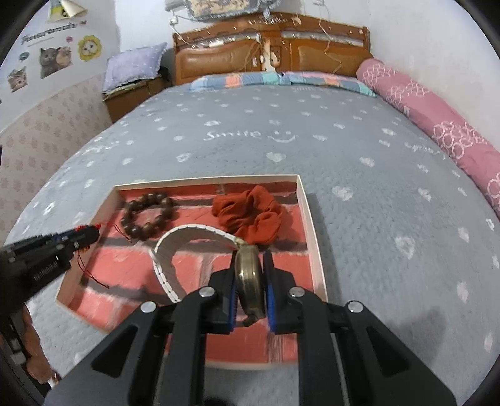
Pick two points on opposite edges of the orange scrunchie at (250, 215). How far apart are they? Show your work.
Physical span: about 7.8 cm
Edges: (221, 225), (282, 209)
Span in pixels = sqrt((282 - 221)^2 + (225 - 209)^2) = 63 px
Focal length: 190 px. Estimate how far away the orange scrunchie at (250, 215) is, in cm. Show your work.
Depth = focal length * physical span / span in pixels = 190 * 7.8 / 63 = 23.5 cm
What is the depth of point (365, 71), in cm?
97.8
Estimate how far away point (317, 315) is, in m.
0.059
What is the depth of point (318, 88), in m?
0.971
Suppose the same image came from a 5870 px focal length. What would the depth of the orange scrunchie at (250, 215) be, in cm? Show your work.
Depth = focal length * physical span / span in pixels = 5870 * 7.8 / 63 = 726.8 cm
